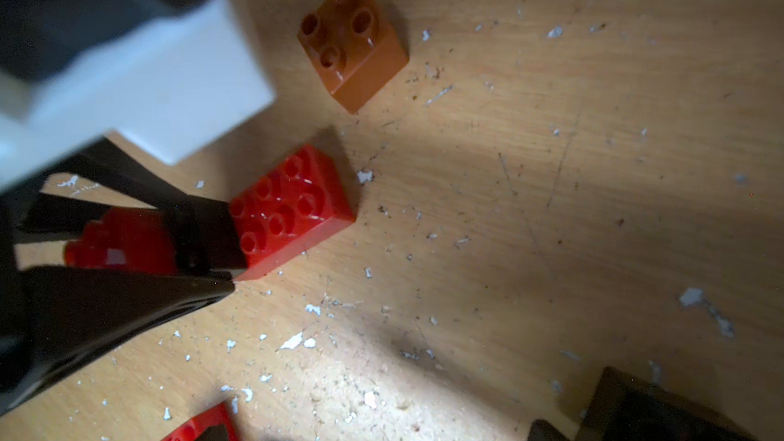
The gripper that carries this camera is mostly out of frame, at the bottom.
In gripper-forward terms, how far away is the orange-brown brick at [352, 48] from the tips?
Approximately 7.8 cm

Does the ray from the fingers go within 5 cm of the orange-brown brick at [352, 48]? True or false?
False

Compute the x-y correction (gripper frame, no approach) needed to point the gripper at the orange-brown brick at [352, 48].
Left by 0.7 cm / up by 10.2 cm

